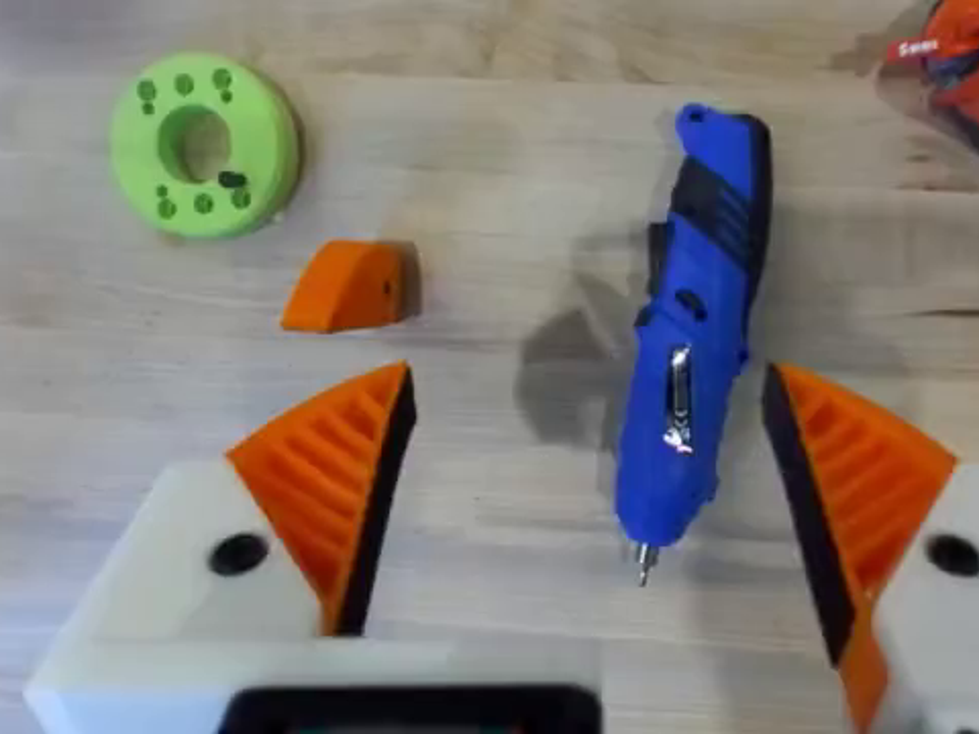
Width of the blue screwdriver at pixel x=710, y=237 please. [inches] Looks like 2.1 in.
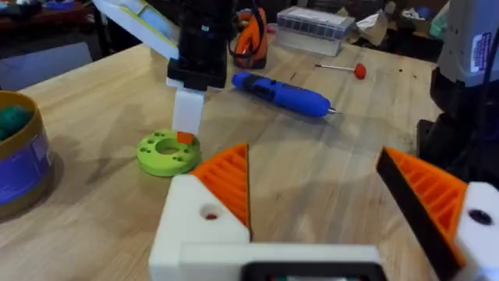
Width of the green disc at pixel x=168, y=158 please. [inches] Looks like 3.4 in.
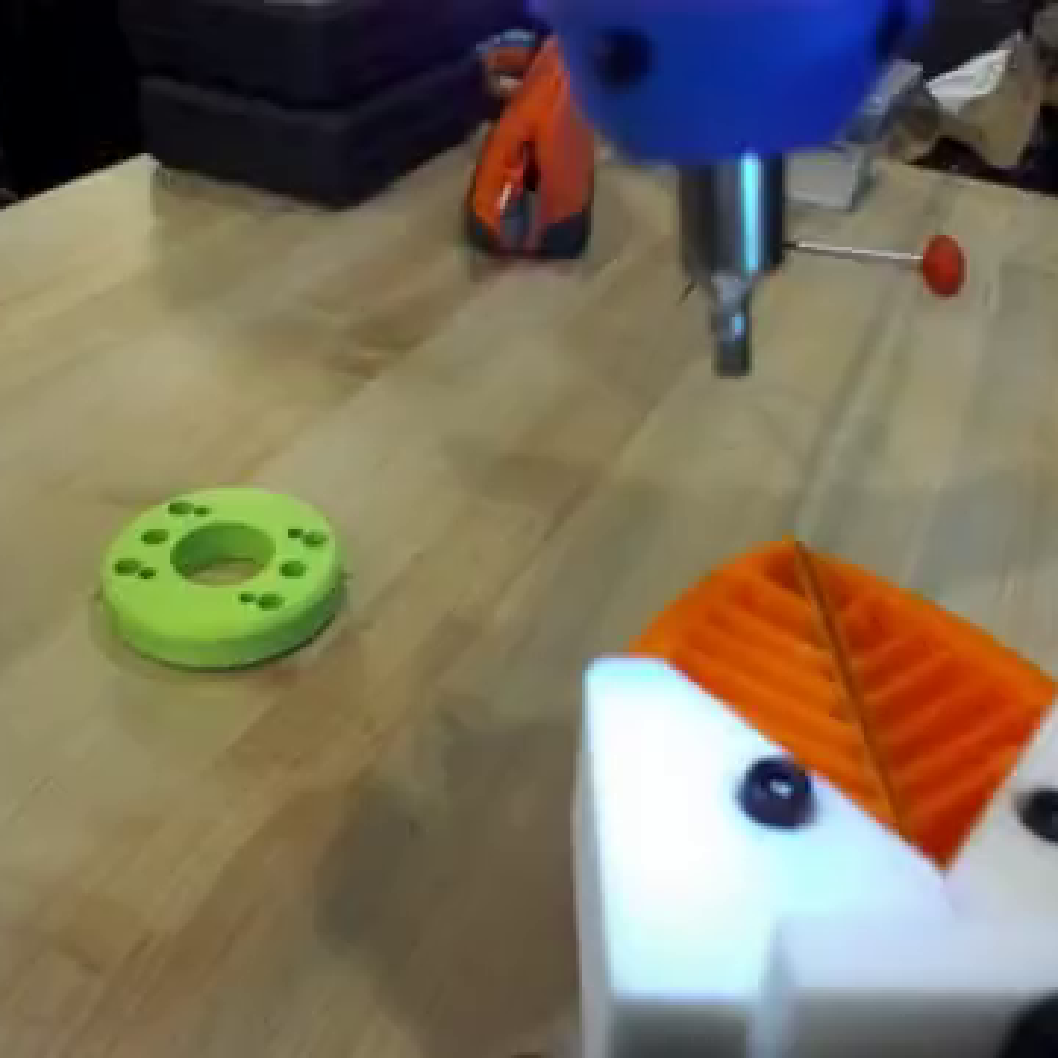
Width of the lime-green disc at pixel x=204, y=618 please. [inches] Looks like 3.3 in.
